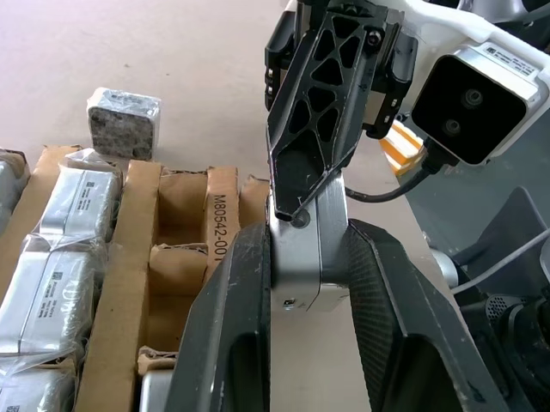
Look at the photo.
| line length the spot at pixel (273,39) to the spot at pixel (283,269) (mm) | 90 |
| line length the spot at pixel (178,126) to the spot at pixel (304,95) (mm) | 187 |
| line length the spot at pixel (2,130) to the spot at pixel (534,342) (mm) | 445 |
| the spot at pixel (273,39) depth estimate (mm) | 129 |
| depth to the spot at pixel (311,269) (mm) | 91 |
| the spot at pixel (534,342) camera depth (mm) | 300 |
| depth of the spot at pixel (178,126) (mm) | 262 |
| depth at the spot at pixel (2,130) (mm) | 210 |
